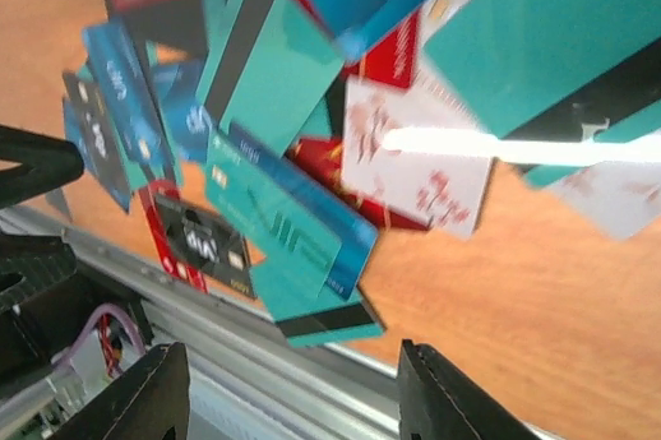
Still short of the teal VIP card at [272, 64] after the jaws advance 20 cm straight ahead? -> no
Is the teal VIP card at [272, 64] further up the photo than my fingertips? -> yes
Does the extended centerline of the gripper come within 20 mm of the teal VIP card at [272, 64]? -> no
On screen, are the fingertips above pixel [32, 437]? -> yes
